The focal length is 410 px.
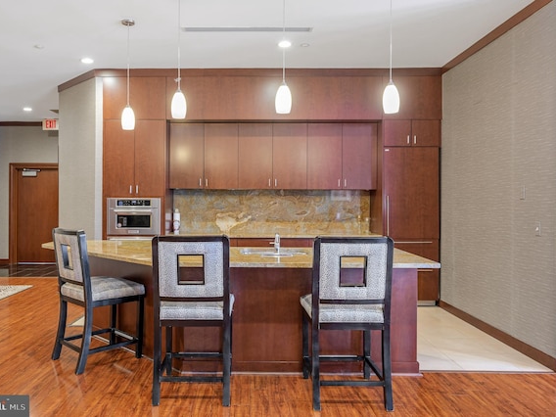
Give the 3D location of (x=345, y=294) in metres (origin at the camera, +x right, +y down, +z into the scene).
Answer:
(0.38, 0.48, 2.29)

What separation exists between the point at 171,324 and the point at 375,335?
141 centimetres

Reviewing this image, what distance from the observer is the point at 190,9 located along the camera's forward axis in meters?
3.40

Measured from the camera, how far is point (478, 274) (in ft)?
13.4

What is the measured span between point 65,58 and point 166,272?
3.44 metres

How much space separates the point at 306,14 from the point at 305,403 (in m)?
3.04

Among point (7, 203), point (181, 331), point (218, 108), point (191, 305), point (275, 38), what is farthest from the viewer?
point (7, 203)

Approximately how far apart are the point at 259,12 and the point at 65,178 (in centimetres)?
337

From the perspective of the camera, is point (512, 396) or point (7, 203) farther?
point (7, 203)

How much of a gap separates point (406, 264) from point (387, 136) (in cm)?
280

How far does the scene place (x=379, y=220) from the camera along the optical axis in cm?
502

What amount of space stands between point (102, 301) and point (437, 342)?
2799 millimetres

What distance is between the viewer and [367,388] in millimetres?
2661

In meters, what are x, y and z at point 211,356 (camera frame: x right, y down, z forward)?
(-0.42, 0.95, 2.58)

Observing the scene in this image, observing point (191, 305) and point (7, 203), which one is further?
point (7, 203)

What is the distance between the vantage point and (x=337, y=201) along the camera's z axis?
214 inches

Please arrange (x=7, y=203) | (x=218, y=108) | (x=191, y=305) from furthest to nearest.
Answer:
(x=7, y=203) > (x=218, y=108) > (x=191, y=305)

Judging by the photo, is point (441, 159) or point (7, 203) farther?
point (7, 203)

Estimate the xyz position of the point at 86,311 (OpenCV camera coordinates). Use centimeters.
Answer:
(-130, 70, 274)

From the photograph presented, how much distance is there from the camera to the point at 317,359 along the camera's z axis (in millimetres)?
2344

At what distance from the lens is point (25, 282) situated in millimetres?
6136

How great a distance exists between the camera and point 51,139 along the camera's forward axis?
26.1 ft

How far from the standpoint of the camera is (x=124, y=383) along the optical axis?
2684 mm
